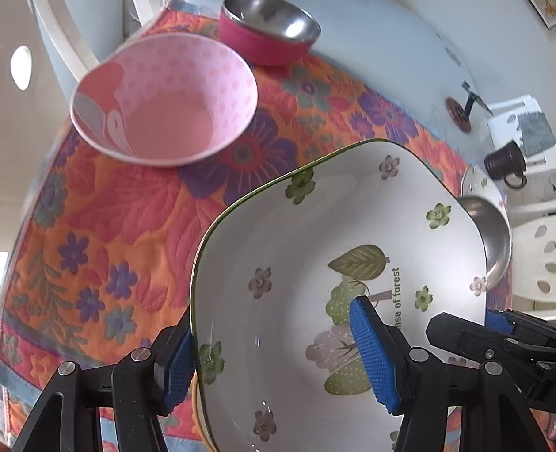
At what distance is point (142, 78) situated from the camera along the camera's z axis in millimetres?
199

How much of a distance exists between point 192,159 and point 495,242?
0.348 meters

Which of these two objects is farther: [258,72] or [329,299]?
[258,72]

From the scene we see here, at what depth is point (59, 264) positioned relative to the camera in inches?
6.44

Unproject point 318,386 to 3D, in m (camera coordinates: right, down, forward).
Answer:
(0.022, 0.087, 0.128)

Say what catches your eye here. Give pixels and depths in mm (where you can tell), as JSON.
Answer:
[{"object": "pink dotted bowl", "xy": [163, 98], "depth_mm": 227}, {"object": "red-sided steel bowl", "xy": [269, 30]}, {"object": "flowered orange mat", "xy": [114, 218], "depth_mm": 190}, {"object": "white square floral dish", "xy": [304, 272], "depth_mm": 132}, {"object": "small stand", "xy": [460, 107], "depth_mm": 479}, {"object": "dark mug", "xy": [504, 162], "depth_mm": 424}]

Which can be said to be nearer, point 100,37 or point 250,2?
point 250,2

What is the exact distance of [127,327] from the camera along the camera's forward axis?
0.576 feet

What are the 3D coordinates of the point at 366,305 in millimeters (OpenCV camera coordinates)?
(37, 33, 105)

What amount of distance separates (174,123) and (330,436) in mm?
270

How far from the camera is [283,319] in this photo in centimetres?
12.9

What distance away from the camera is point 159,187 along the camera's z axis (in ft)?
0.693

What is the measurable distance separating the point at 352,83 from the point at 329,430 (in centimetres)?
39.9

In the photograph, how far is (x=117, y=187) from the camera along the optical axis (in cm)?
19.6

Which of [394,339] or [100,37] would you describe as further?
[100,37]

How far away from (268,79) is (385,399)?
0.314 metres

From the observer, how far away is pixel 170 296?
7.63 inches

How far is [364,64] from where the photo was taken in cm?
38.1
